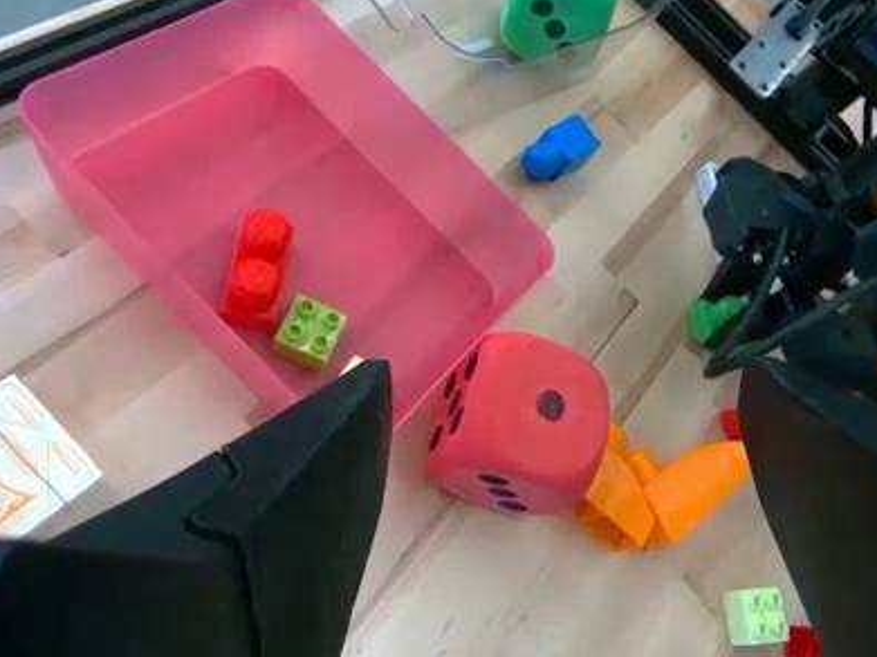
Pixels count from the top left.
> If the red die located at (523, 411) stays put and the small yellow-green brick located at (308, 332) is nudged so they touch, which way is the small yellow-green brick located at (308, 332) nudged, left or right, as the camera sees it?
right
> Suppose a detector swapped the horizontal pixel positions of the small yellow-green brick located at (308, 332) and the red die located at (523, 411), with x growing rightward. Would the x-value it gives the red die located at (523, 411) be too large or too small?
too small
